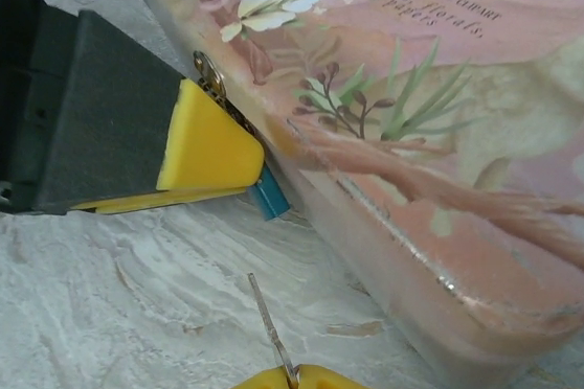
Q: Any idea how wide the padlock is?
A: Approx. 1.1 cm
Q: distance from the pink book at (454, 141) to the key at (269, 327)?
A: Approx. 12.4 cm
Q: Depth comparison between the key and the padlock: which is farther?
A: The key
Q: In this picture, how far from the camera is the pink book?
A: Approx. 9.1 cm
